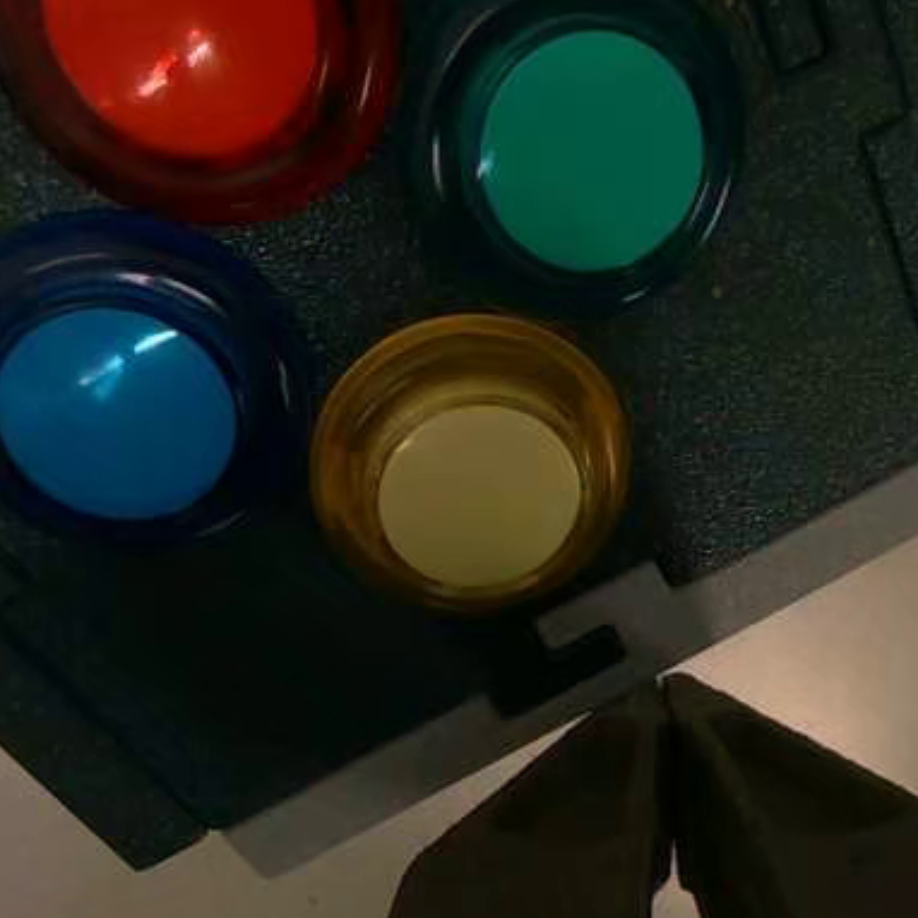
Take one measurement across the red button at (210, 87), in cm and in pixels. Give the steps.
True size ≈ 3.0 cm
Endpoints: (6, 87), (395, 87)
Size in pixels = 395 - 6 = 389 px
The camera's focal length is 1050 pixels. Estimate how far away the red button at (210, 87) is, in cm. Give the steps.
Distance = focal length × true size / size in pixels = 1050 × 3.0 / 389 = 8.1 cm
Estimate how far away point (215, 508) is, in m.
0.099
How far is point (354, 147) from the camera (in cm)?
9.1
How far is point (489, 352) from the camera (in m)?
0.101
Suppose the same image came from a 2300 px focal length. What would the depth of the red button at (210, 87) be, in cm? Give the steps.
Distance = focal length × true size / size in pixels = 2300 × 3.0 / 389 = 17.7 cm
